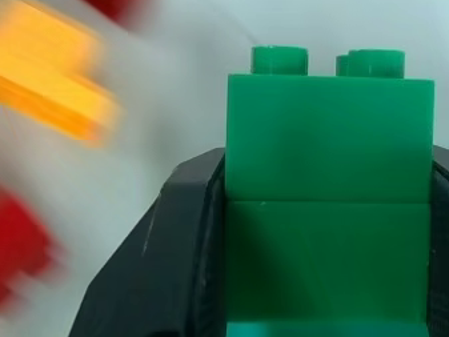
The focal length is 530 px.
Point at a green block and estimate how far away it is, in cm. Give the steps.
Position in the image: (305, 261)
Edge pixels: (326, 318), (327, 202)
Span in pixels = sqrt((327 - 326)**2 + (318 - 202)**2) = 116 px
True span ~ 1.8 cm
Distance = focal length * true span / span in pixels = 530 * 1.8 / 116 = 8.2 cm
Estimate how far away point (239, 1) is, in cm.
23.0
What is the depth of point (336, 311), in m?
0.08
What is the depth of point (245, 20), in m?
0.23
